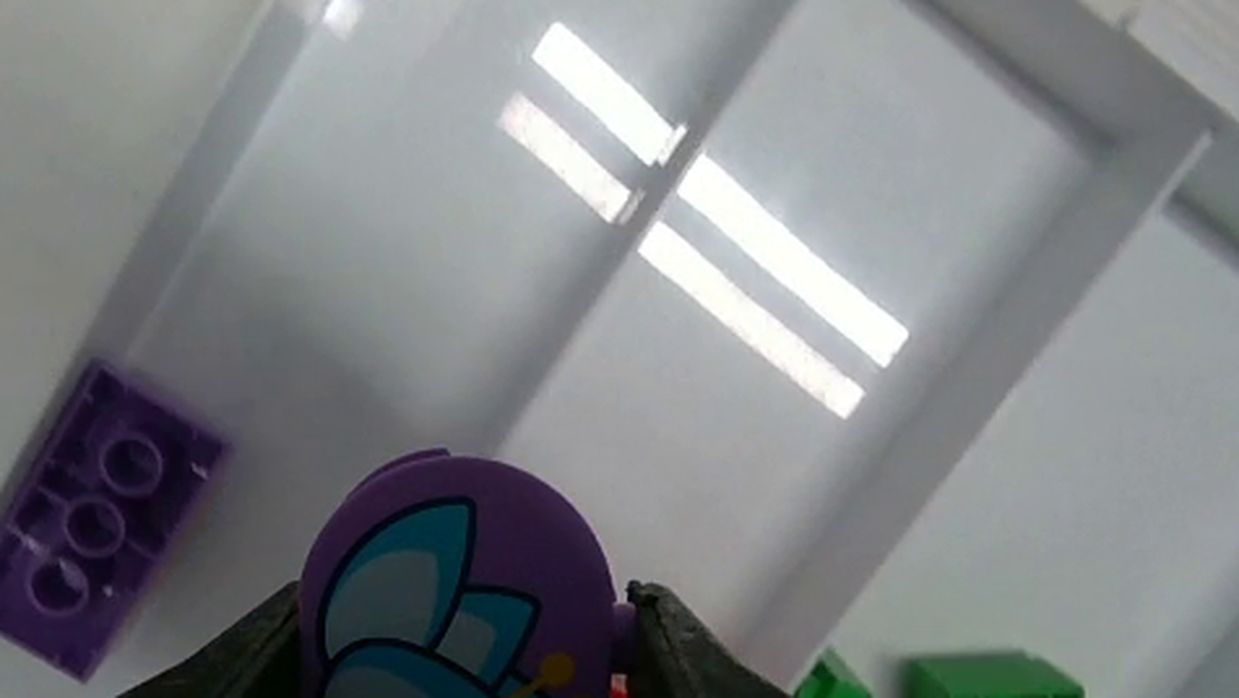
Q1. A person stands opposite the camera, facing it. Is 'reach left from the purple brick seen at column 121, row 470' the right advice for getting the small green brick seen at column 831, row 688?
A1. yes

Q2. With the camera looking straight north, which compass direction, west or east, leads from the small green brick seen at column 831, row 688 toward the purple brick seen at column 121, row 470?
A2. west

